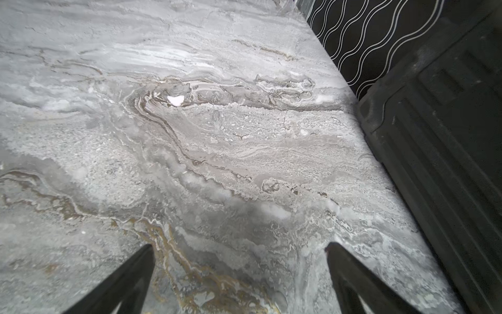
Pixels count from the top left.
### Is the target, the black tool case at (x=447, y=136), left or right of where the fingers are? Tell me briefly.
To center on the black tool case at (x=447, y=136), the arm must translate right.

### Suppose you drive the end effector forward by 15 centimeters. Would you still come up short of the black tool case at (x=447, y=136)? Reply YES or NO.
NO

